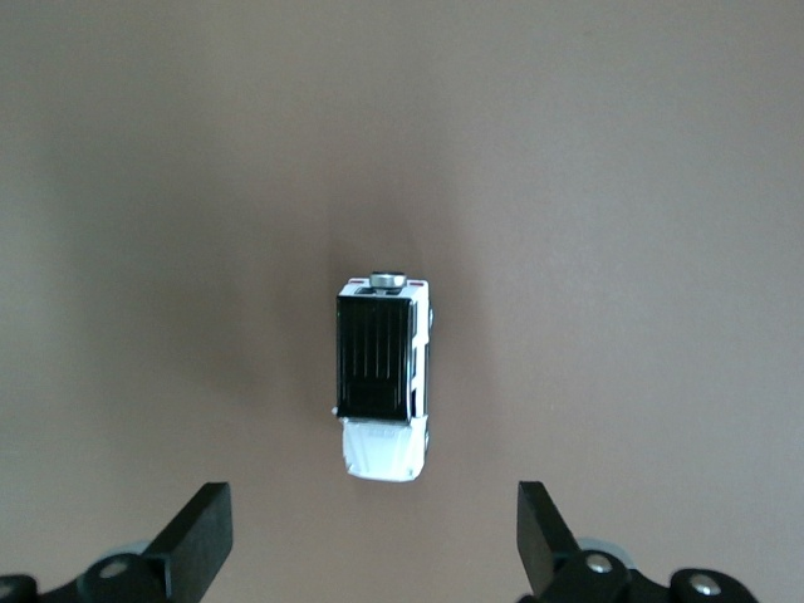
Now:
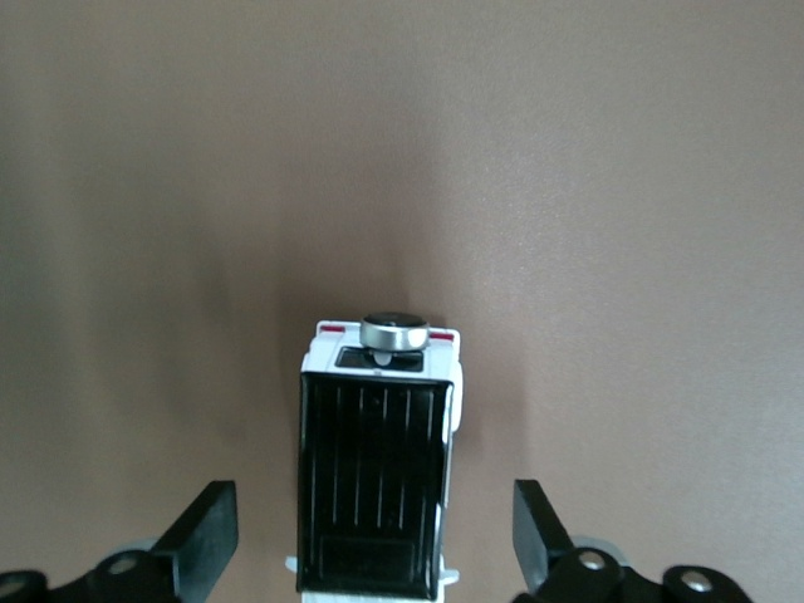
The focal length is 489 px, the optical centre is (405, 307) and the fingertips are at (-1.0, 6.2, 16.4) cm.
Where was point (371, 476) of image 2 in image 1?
[372, 349]
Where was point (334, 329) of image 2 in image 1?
[358, 282]
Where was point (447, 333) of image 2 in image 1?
[420, 282]
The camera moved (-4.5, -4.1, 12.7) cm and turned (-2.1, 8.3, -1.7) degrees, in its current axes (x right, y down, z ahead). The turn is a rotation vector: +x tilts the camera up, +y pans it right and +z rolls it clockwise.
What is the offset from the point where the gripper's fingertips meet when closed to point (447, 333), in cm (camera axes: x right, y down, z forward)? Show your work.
Same point in image 1: (420, 282)
Lens distortion: small
With the camera's turn undone = (420, 282) rotated by (2.1, -8.3, 1.7) degrees = (350, 263)
Disparity in x = 350 − 447 = -97 px
Pixels from centre = 350 − 405 = -55 px
Depth = (focal length × move right − pixels from centre × move ahead) / disparity = (489 × (-4.5) − (-55) × 12.7) / (-97) = (-2200.5 − (-698.5)) / (-97) = -1502 / (-97) = 15.5 cm
Right of the camera = (x − centre x) × depth / focal length = (447 − 405) × 15.5 / 489 = 1.3 cm
Down from the camera = (y − centre y) × depth / focal length = (333 − 307) × 15.5 / 489 = 0.8 cm
From the fingertips = (right, down, depth) − fingertips = (1.3, 0.8, 15.5) − (-1.0, 6.2, 16.4) = (2.3, -5.4, -0.9) cm
Between the fingers? no
